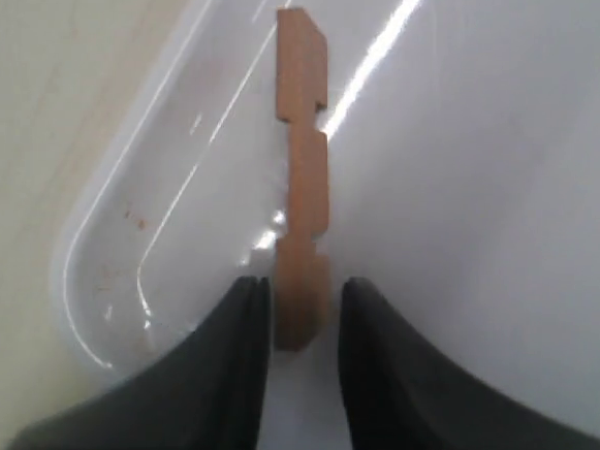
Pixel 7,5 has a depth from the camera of 0.14 meters.
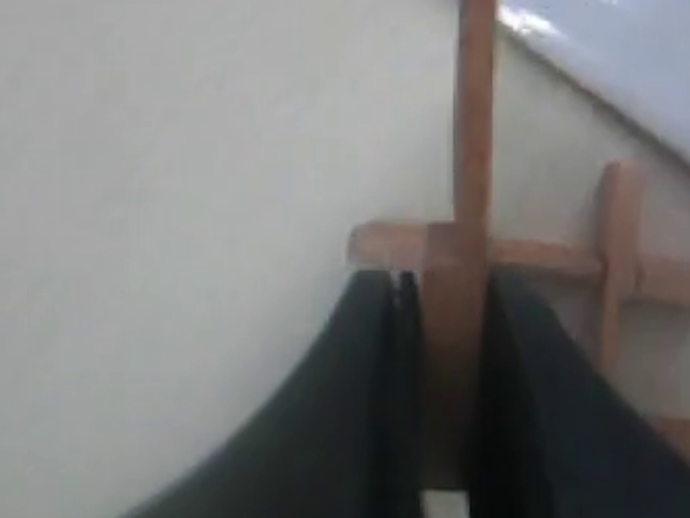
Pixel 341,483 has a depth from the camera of 0.07 meters.
